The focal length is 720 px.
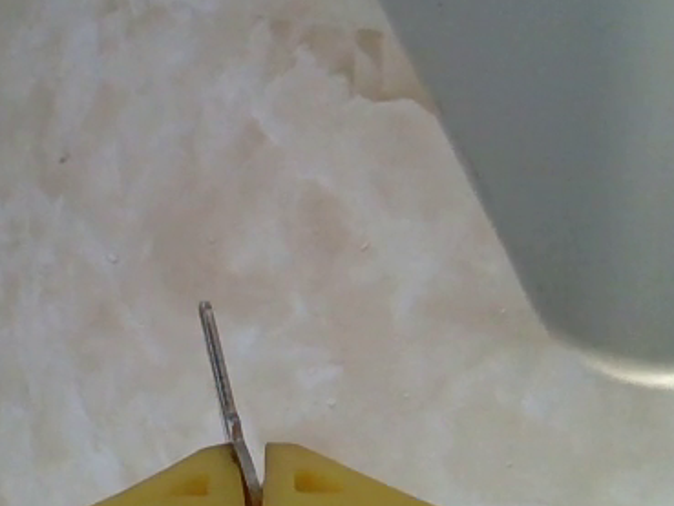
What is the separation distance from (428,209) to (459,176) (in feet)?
0.039

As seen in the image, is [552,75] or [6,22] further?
[6,22]

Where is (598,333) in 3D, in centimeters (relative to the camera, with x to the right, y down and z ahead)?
(3.0, 0.9, 8.8)

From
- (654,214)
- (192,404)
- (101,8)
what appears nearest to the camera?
(654,214)

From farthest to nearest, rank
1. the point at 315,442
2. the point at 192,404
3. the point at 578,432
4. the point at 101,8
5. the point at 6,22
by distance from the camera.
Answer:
the point at 6,22
the point at 101,8
the point at 192,404
the point at 315,442
the point at 578,432

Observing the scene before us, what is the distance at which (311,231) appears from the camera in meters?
0.214

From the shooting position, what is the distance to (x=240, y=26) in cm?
24.4

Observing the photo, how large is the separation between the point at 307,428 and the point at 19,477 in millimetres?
134

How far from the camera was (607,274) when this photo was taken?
88 mm

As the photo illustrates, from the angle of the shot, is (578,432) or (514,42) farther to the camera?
(578,432)

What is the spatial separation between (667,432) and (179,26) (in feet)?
0.665

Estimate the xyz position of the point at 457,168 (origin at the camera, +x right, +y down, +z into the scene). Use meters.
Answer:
(0.031, -0.022, 0.193)

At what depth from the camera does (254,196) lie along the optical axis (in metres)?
0.228

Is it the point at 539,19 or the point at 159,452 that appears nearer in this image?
the point at 539,19

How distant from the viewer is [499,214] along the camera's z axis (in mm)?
96

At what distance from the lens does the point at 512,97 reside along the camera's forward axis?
98 millimetres

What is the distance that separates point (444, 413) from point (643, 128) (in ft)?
0.362

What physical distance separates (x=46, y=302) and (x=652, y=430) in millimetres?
215

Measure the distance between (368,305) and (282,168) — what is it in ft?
0.175

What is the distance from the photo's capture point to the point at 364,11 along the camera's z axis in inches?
8.54

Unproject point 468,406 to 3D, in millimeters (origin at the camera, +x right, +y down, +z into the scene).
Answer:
(31, 37, 181)

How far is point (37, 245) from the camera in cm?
28.5

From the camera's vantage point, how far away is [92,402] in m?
0.251
